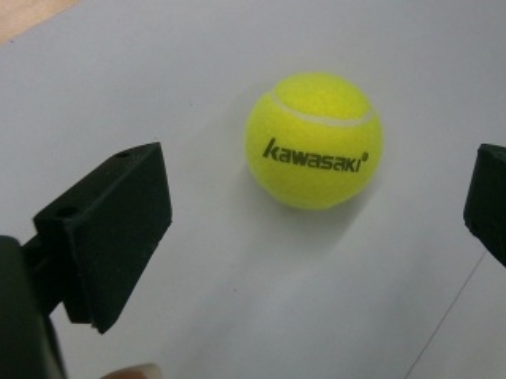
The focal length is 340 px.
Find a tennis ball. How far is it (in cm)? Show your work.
Location: (313, 133)
Edge pixels: (265, 189), (361, 93)
Span in pixels = sqrt((361 - 265)^2 + (189 - 93)^2) = 136 px
Actual span ≈ 6.1 cm
Depth = focal length * actual span / span in pixels = 340 * 6.1 / 136 = 15.2 cm
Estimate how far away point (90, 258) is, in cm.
6.5
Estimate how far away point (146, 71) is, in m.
0.216
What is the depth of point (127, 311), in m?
0.163
